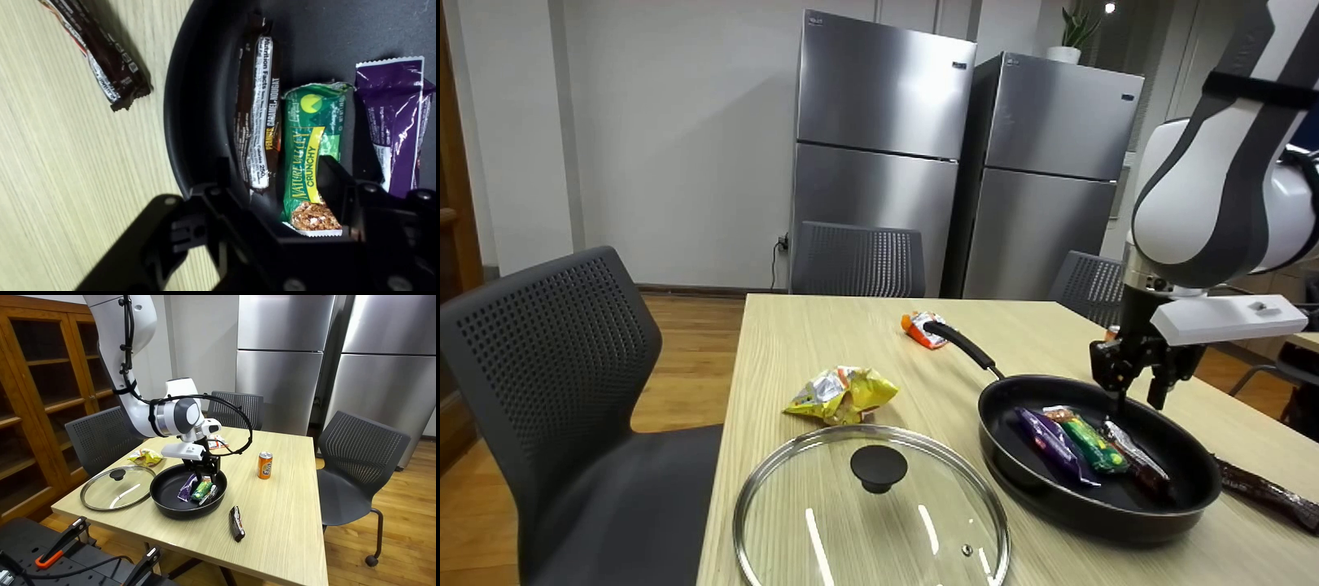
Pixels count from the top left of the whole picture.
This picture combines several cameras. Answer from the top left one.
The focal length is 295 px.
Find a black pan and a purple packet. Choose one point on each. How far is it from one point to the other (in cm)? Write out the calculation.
Black pan: pixel (180, 121), depth ~ 20.2 cm
Purple packet: pixel (396, 113), depth ~ 19.3 cm
Gap in the image plane ~ 14.3 cm
Depth gap = 20.2 - 19.3 = 0.9 cm
Straight-line distance = sqrt(gap in the image plane**2 + depth gap**2) = sqrt(14.3**2 + 0.9**2) = 14.3 cm
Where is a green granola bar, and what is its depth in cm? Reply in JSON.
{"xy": [309, 121], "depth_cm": 21.1}
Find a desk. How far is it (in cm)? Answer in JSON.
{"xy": [41, 169], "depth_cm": 30.5}
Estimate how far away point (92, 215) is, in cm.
32.2
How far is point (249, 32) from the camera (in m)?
0.204
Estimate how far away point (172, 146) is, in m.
0.201
